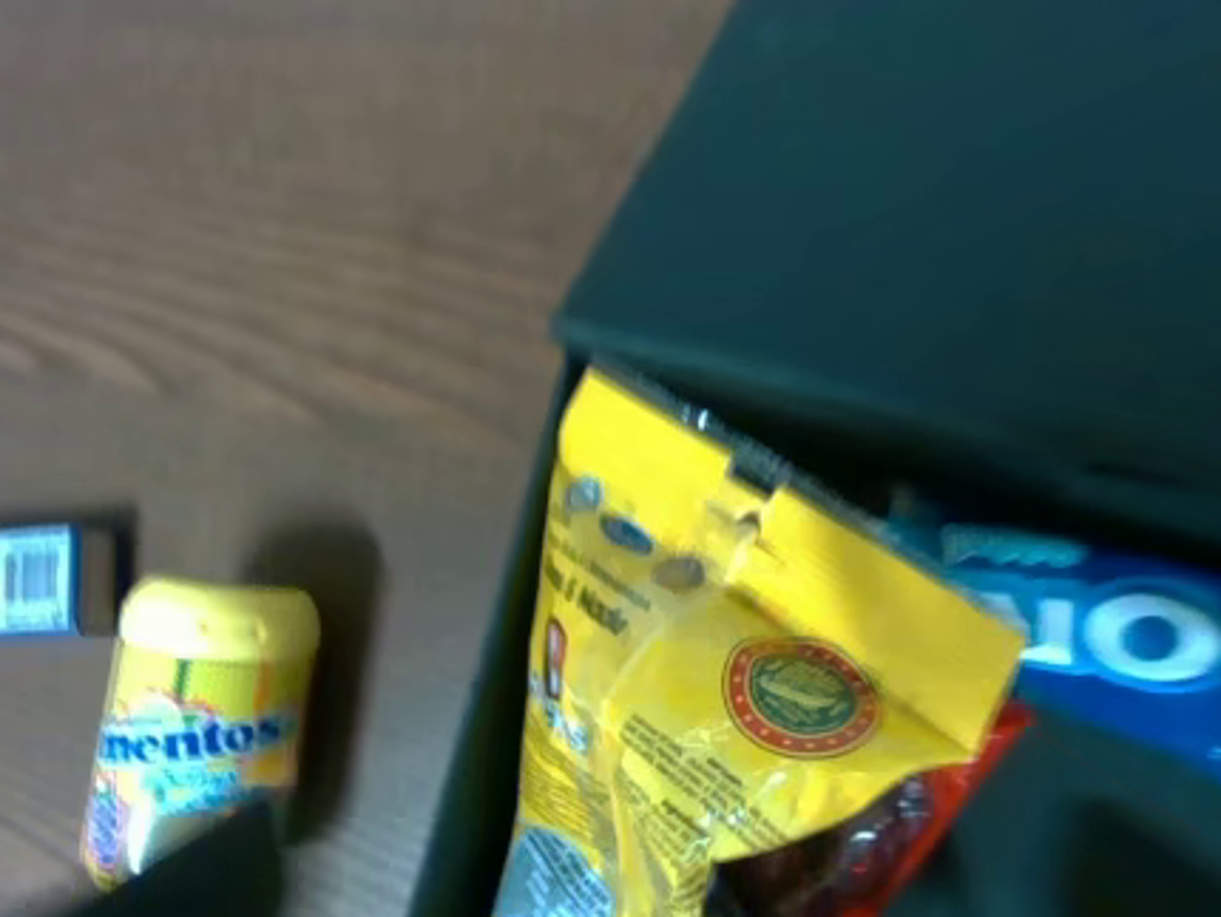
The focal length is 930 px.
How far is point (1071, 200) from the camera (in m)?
0.211
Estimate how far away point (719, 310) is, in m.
0.207
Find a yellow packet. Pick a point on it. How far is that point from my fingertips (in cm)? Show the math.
Where the fingertips would meet: at (660, 838), depth ≈ 9.5 cm
Yellow packet: at (765, 668), depth ≈ 18.6 cm
Ahead = object depth − fingertip depth = 18.6 − 9.5 = 9.1 cm
Right of the fingertips ≈ 2.0 cm
Down from the fingertips ≈ -0.2 cm
Total distance = √(ahead² + right² + down²) = √(9.1² + 2.0² + (-0.2)²) = 9.3 cm
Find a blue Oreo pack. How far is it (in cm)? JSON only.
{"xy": [1194, 657], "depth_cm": 21.3}
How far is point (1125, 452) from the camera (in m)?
0.178
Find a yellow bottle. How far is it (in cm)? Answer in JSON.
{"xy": [217, 640], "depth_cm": 26.7}
